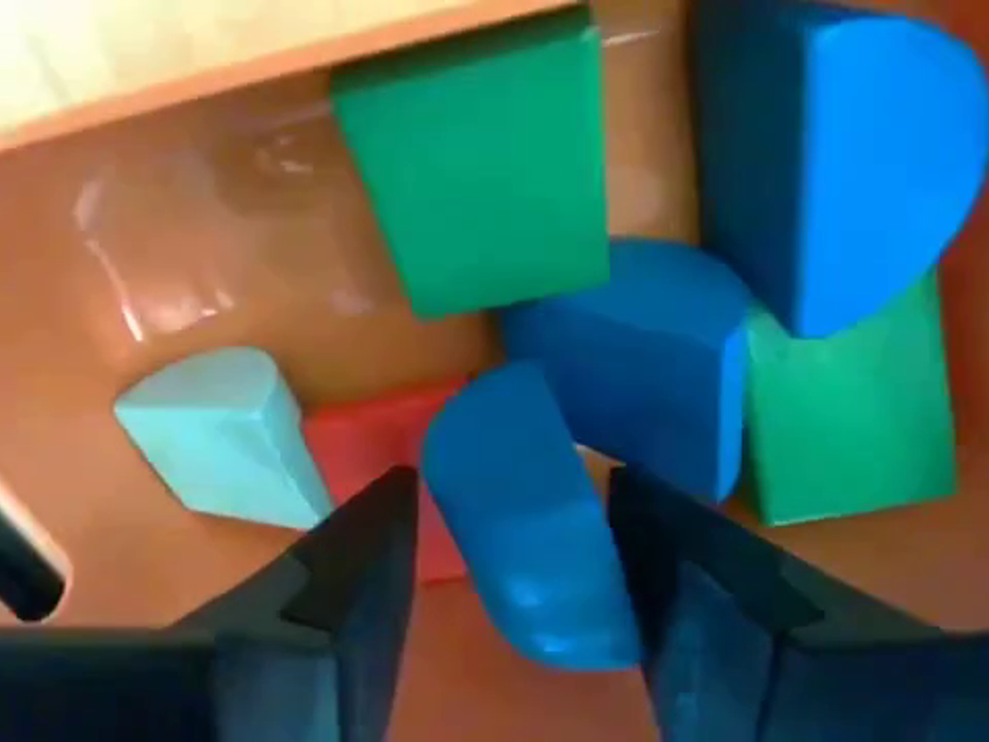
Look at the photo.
The TCP reaches the red block at 365,435 after a tool-frame translation of 26 mm to the left, 2 mm up and 16 mm forward.
In the left-right direction, the green block at 470,110 is displaced from the claw by 8 mm to the left.
With respect to the gripper tips, the lateral displacement of the blue rounded wooden block at 845,106 is 35 mm to the right.
